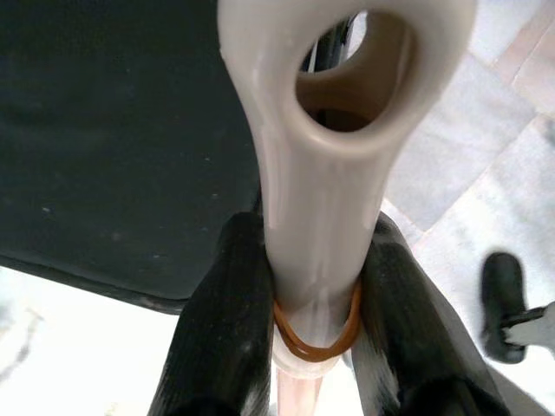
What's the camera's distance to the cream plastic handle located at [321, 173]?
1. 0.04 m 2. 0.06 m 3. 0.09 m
2.
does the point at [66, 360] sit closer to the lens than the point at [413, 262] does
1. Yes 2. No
2.
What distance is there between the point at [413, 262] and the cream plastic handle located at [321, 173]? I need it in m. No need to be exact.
0.03 m
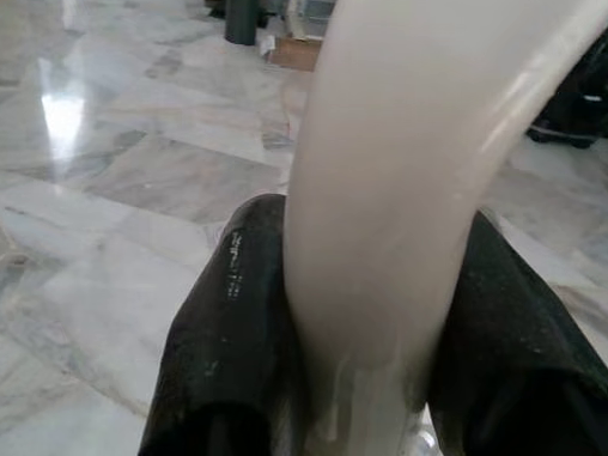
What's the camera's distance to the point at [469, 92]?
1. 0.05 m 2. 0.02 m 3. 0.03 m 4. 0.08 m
4.
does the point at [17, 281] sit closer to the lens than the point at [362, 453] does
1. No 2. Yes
1.
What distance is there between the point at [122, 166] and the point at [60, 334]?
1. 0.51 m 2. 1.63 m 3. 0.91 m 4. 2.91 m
1.
